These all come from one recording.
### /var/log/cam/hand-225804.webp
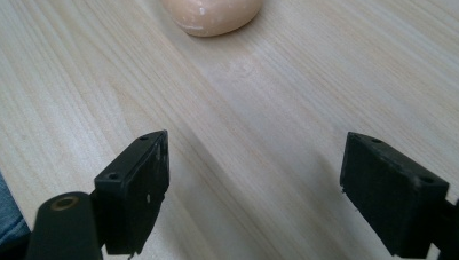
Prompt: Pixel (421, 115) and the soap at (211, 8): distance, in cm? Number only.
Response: 11.4

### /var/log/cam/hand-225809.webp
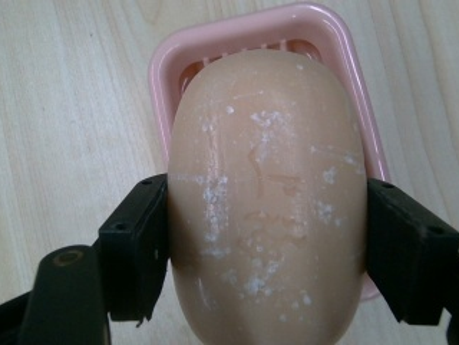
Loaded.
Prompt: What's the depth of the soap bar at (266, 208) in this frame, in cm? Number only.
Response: 6.8

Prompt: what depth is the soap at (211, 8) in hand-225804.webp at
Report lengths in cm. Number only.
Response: 12.0

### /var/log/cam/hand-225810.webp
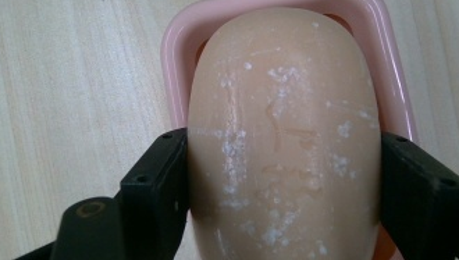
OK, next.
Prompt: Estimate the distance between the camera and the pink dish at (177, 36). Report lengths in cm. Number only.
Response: 11.1

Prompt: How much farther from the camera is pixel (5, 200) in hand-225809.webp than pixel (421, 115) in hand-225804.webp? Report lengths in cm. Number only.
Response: 4.1

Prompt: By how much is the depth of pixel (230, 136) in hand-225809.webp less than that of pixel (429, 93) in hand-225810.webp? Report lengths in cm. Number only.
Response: 6.1

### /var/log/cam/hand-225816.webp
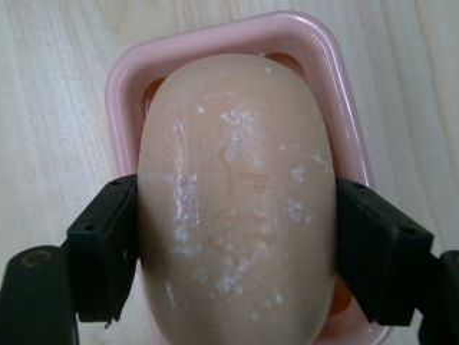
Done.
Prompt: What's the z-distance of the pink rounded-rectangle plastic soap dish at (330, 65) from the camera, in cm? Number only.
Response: 11.0

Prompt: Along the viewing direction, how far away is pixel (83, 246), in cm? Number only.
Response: 6.1

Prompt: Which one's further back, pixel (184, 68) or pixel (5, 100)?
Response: pixel (5, 100)

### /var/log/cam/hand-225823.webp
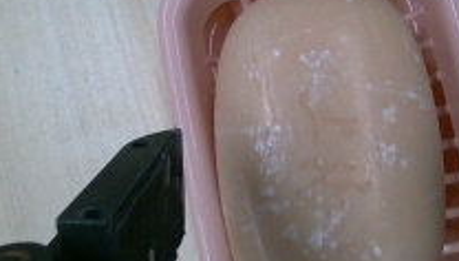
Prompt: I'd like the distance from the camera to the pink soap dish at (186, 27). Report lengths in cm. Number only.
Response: 13.4

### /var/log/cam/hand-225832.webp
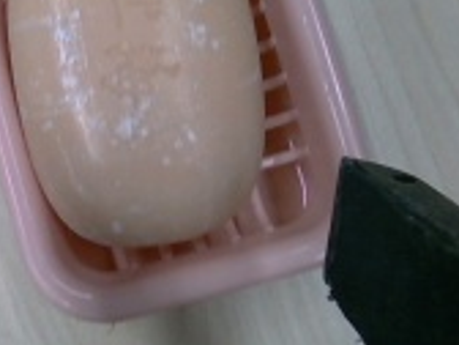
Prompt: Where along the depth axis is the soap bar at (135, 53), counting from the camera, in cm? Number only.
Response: 13.1

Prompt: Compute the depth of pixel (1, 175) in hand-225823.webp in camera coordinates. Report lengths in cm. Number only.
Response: 17.5

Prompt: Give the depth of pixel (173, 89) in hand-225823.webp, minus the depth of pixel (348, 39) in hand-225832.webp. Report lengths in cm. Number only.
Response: -5.3

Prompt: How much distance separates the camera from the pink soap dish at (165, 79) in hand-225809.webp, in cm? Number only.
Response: 12.6

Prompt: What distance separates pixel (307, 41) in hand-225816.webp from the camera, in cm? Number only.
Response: 11.1

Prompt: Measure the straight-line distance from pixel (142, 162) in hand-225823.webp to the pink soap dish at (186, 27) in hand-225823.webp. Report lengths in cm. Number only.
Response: 6.1

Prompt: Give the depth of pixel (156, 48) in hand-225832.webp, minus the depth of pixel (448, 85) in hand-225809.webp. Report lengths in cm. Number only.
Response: -2.3

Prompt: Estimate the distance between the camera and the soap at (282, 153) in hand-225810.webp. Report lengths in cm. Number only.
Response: 6.9

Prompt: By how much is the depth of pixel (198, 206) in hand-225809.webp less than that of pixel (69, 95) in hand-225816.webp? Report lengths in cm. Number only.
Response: 6.5

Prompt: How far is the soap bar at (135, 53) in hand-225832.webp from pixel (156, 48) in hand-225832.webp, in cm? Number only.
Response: 0.5

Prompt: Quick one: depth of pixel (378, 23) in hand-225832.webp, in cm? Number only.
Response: 18.9

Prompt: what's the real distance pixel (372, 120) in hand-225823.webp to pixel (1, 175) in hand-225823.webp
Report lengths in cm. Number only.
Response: 13.0

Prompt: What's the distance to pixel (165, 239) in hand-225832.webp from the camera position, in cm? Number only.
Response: 13.7

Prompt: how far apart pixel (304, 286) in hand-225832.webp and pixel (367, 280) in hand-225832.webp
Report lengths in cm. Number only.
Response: 9.3

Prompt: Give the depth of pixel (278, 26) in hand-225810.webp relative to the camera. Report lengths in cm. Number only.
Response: 7.7

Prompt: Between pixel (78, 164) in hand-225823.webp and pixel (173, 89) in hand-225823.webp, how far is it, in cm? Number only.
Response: 5.6

